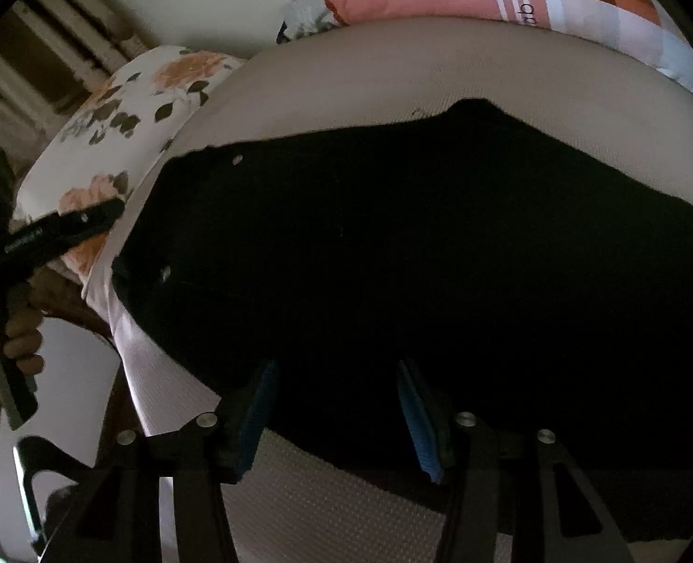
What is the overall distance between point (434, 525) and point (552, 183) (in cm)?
19.3

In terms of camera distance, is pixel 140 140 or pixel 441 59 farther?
pixel 140 140

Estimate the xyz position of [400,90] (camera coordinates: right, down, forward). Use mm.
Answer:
(54, -184, 230)

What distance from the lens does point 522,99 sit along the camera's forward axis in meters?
0.18

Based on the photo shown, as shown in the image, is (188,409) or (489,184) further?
(188,409)

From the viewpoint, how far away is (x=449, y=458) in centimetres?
6.5

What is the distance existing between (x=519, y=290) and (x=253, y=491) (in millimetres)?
182

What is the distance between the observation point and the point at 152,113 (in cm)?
40.3

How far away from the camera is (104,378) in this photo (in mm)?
767

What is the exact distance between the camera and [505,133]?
156 millimetres

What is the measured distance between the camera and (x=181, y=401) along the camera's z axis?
0.576 ft

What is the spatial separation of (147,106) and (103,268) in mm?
349

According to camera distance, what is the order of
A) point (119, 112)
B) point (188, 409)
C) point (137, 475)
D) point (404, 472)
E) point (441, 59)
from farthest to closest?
1. point (119, 112)
2. point (441, 59)
3. point (188, 409)
4. point (404, 472)
5. point (137, 475)

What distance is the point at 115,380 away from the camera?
30.68 inches

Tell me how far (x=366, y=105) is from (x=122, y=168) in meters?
0.45

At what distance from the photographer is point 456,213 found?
14.5 centimetres

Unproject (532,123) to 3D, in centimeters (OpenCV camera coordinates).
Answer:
(14.8, -12.5, 16.6)

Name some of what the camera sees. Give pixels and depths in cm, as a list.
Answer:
- pants (407,235): 15.0 cm
